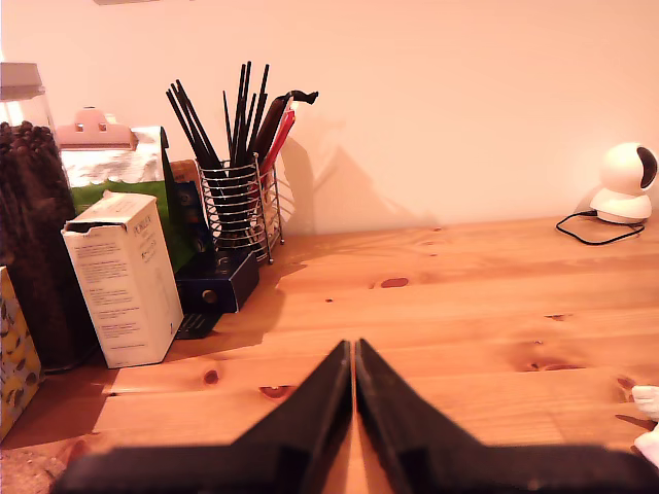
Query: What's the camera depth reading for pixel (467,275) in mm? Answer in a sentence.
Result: The z-distance from the camera to pixel (467,275) is 615mm.
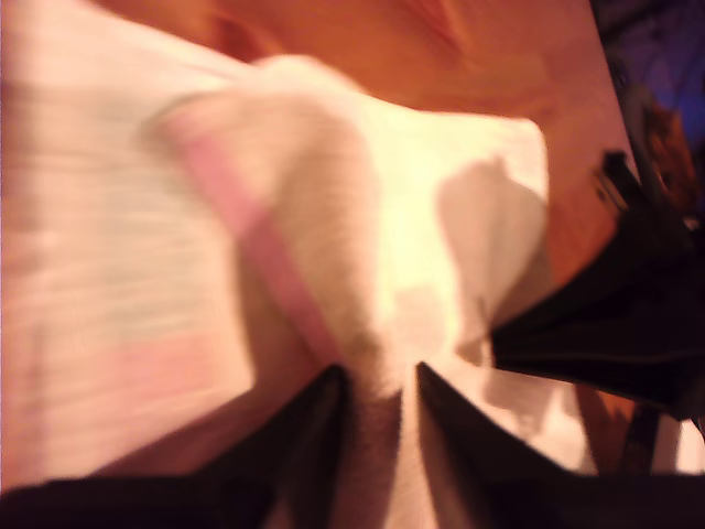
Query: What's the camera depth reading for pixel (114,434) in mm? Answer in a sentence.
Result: The z-distance from the camera to pixel (114,434) is 102mm.
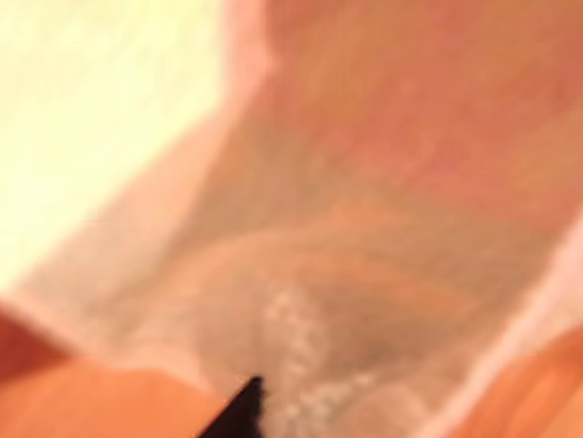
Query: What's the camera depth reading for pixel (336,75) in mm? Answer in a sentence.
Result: The z-distance from the camera to pixel (336,75) is 278mm.
